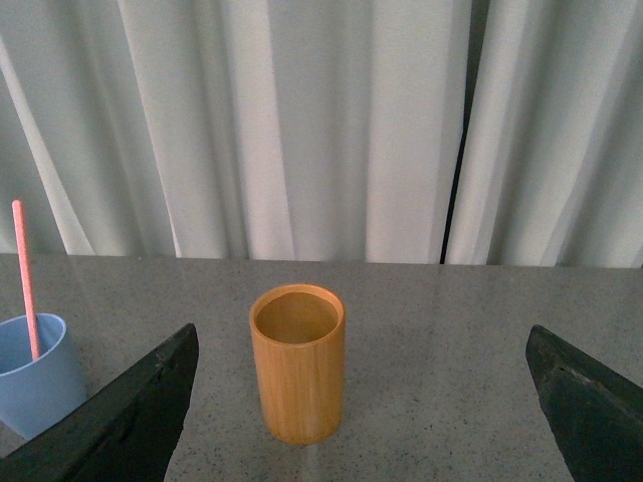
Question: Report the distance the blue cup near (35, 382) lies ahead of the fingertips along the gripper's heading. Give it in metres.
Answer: 0.153 metres.

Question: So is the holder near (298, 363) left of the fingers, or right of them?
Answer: Left.

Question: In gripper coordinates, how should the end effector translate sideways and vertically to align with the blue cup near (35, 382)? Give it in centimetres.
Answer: 24.8 centimetres to the left and 19.5 centimetres down.

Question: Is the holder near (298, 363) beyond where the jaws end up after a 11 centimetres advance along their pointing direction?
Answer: Yes.

